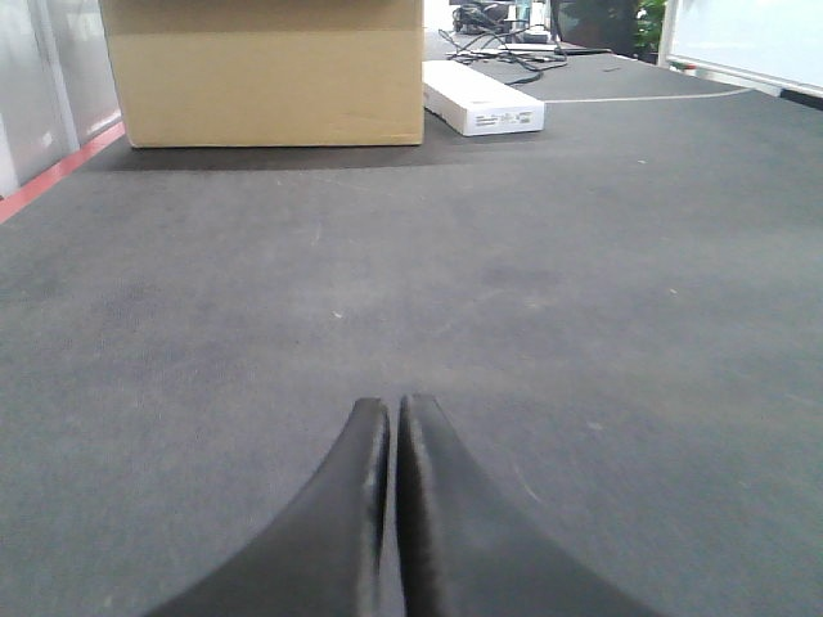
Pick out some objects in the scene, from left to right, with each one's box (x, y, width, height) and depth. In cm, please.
- cardboard box: [100, 0, 323, 147], 93.2 cm
- white power strip: [423, 60, 122, 76], 106.8 cm
- black cable: [439, 27, 129, 59], 200.1 cm

